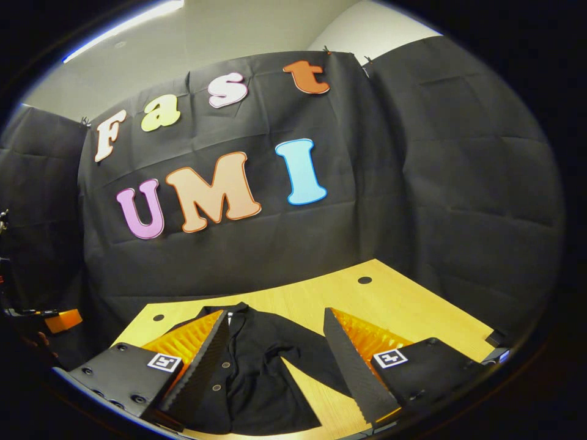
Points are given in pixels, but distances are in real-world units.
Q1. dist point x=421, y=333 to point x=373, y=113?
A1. ~40.0 inches

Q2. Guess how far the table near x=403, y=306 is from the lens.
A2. Approximately 18.9 inches.

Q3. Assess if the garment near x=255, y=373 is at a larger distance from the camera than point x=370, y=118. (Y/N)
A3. N

